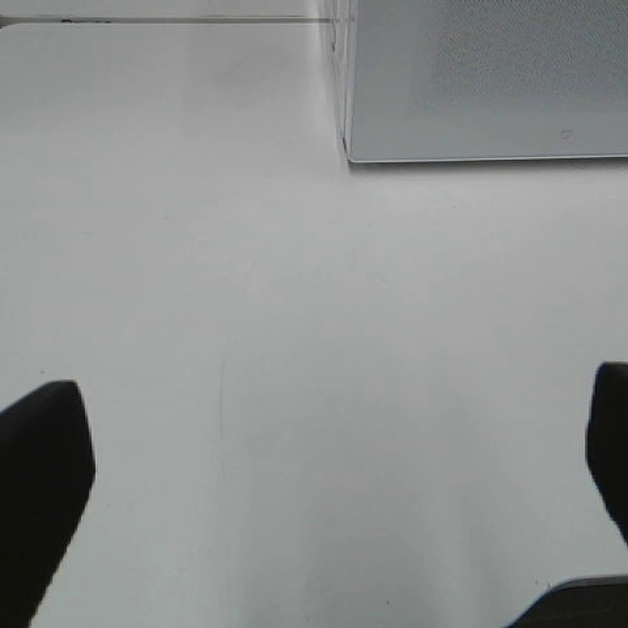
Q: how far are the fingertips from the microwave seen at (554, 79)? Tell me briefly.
roughly 43 cm

